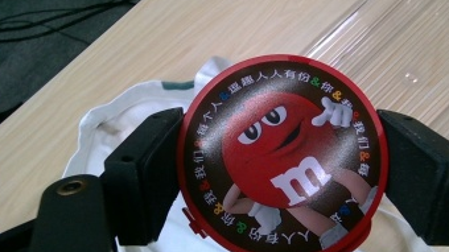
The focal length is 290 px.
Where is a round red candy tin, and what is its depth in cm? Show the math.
Position in the image: (281, 149)
Endpoints: (178, 159), (387, 159)
Span in the image = 387 - 178 = 209 px
Physical span ≈ 6.2 cm
Depth = focal length * physical span / span in the image = 290 * 6.2 / 209 = 8.6 cm
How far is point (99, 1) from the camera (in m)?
1.231
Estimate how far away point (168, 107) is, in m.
0.307
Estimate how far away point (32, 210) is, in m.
0.352
